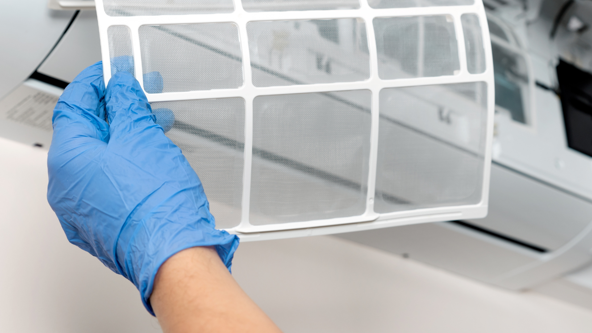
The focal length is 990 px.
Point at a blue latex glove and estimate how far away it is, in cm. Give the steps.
Location: (126, 182)
Edges: (72, 83), (151, 312)
Apparent span = √((151 − 72)² + (312 − 83)²) = 242 px
True span ≈ 15.7 cm
Distance from the camera = focal length × true span / apparent span = 990 × 15.7 / 242 = 64.2 cm
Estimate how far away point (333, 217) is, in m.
0.716
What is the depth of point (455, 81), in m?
0.740
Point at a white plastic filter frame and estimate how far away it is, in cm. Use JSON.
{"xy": [285, 89], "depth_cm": 68.8}
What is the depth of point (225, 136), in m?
0.676
